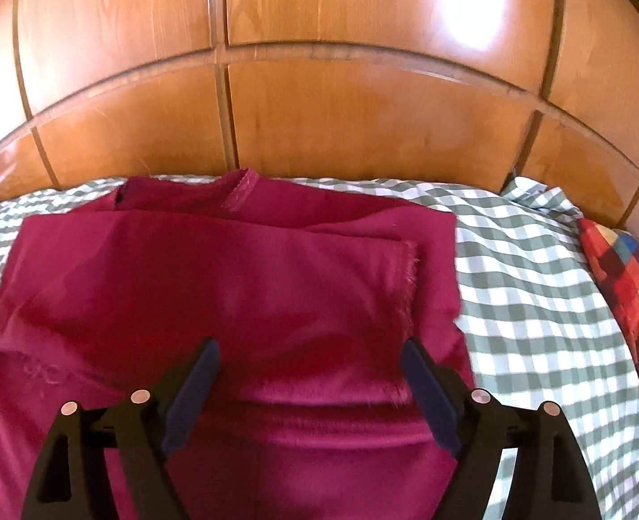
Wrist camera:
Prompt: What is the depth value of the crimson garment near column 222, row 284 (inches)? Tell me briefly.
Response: Roughly 5.5 inches.

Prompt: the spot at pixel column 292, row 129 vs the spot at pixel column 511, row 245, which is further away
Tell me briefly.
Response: The spot at pixel column 292, row 129 sits farther back.

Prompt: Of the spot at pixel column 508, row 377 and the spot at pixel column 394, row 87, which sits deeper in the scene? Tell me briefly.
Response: The more distant is the spot at pixel column 394, row 87.

